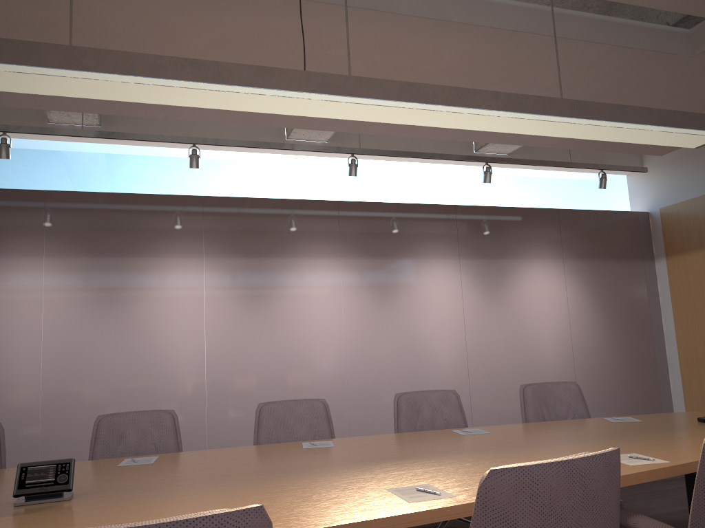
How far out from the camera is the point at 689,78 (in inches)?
175

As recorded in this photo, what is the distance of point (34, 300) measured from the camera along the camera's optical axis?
599 centimetres

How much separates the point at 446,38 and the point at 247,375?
419 centimetres

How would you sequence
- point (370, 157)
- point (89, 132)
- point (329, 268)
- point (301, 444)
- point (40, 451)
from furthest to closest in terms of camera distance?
1. point (370, 157)
2. point (329, 268)
3. point (40, 451)
4. point (89, 132)
5. point (301, 444)

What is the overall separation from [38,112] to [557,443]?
232 inches

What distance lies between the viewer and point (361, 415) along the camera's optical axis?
22.6ft

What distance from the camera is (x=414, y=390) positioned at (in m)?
7.14

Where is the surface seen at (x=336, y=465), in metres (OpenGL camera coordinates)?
(-0.07, -0.89, -2.71)

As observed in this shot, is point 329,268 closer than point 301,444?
No

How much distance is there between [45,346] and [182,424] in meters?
1.53

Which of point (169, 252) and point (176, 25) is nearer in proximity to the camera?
point (176, 25)

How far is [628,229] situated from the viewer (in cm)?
856

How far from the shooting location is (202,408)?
634 centimetres

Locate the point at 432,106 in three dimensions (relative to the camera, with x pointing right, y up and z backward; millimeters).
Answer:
(395, 778, -3005)

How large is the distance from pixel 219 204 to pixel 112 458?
143 inches

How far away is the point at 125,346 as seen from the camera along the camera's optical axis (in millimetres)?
6197

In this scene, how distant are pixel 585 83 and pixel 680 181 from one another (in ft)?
15.3

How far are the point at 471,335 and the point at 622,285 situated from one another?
8.12 feet

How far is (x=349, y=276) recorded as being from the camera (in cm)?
710

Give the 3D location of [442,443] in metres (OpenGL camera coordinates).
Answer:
(0.47, -0.94, -3.19)

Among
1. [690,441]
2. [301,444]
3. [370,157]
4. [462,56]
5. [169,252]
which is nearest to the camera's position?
[690,441]

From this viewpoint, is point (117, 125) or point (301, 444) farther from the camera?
point (117, 125)

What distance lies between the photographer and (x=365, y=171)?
25.4 ft
